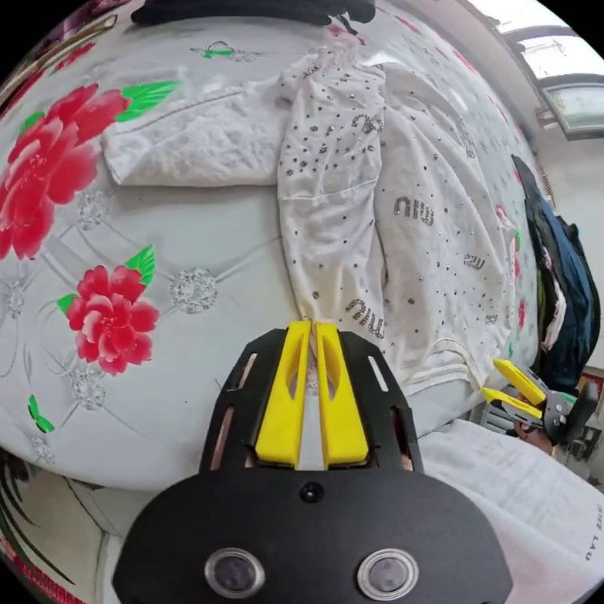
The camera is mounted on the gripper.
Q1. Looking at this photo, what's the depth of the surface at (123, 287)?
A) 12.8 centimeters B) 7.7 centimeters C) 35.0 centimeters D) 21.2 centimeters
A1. A

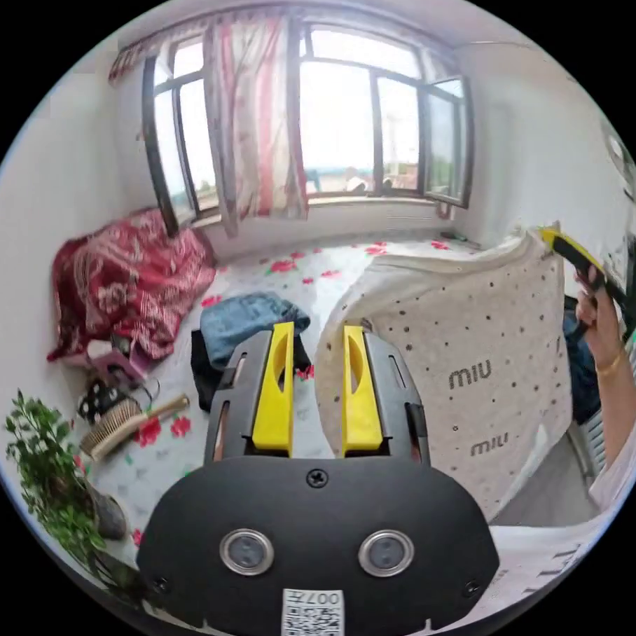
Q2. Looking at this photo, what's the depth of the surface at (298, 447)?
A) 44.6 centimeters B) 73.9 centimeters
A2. A

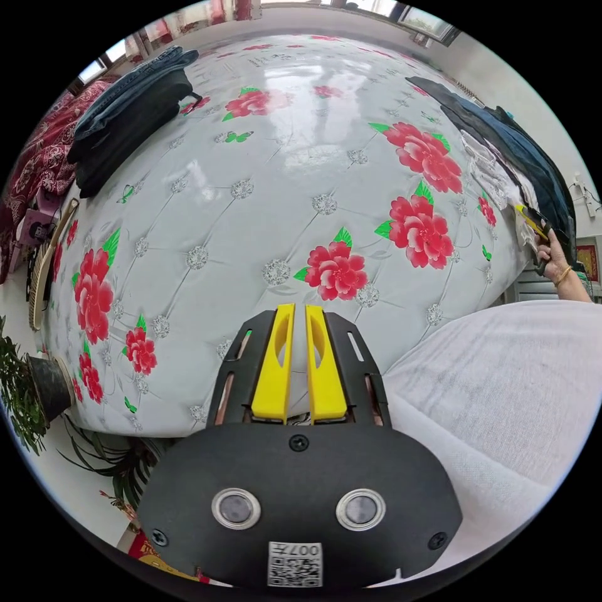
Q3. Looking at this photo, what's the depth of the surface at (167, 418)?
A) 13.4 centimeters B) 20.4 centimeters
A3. B

